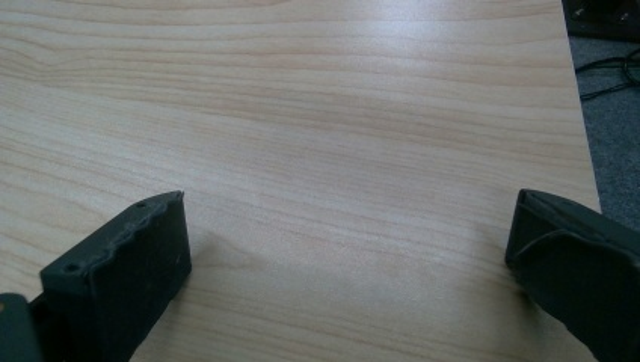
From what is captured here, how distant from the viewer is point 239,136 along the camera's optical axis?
151mm

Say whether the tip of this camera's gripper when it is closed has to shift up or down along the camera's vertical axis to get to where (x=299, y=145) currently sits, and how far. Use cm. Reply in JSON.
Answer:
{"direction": "up", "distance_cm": 2.4}

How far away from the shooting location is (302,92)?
158mm

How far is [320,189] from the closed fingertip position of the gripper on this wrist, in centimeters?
2.7

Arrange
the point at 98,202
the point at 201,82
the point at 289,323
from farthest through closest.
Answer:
the point at 201,82 > the point at 98,202 > the point at 289,323

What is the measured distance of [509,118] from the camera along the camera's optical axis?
0.471ft

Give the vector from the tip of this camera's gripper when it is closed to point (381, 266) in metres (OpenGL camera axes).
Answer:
(0.015, -0.024, -0.011)

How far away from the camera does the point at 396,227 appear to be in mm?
129

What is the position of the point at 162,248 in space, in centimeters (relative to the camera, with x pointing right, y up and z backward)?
(-4.0, -1.7, -8.3)

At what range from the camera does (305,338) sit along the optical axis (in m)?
0.116

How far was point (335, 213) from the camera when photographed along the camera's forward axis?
133mm

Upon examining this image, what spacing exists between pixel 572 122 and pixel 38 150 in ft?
0.805

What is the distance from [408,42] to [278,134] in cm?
8.2

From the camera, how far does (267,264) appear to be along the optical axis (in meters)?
0.127

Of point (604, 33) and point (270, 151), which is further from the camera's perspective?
point (604, 33)

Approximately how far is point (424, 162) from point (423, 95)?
3.4 cm

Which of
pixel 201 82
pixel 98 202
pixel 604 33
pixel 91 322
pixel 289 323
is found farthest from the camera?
pixel 604 33

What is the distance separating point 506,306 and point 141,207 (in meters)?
0.122

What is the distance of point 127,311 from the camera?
70 mm

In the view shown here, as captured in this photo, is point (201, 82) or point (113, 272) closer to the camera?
point (113, 272)

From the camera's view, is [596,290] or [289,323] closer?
[596,290]

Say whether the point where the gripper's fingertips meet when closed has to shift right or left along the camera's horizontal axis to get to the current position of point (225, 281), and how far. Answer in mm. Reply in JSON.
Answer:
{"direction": "left", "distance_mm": 45}

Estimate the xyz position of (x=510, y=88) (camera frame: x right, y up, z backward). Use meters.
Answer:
(0.089, 0.043, -0.150)

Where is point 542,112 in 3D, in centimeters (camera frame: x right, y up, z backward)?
(9.9, 3.1, -14.3)

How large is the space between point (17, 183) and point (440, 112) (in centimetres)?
19.6

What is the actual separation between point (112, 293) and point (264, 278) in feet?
0.214

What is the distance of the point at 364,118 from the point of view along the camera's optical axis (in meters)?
0.149
